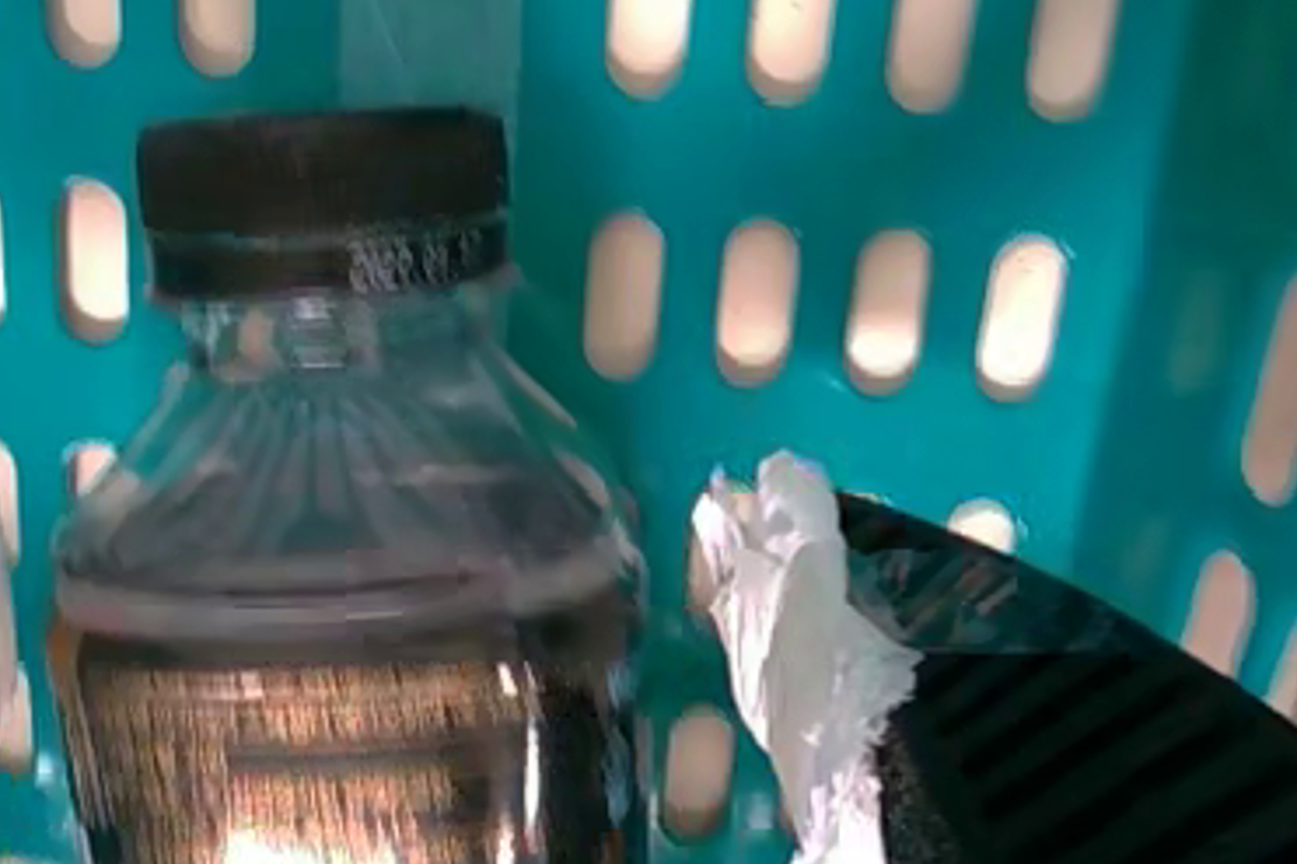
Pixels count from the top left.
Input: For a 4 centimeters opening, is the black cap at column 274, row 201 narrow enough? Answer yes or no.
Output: yes
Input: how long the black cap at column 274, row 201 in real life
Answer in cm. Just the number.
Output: 3.7
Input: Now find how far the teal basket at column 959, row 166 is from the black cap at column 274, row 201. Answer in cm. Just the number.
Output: 9.9
